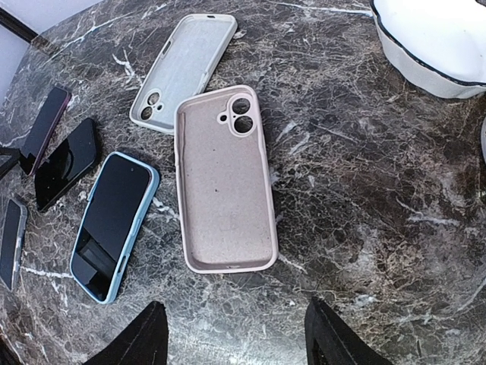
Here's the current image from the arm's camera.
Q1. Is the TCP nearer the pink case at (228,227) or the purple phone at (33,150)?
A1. pink case

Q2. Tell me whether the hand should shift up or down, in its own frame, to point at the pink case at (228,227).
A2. down

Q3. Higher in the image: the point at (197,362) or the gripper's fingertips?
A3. the gripper's fingertips

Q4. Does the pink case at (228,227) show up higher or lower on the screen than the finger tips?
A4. higher

